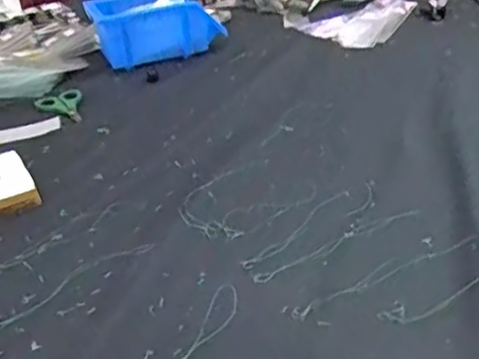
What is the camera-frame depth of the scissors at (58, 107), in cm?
81.2
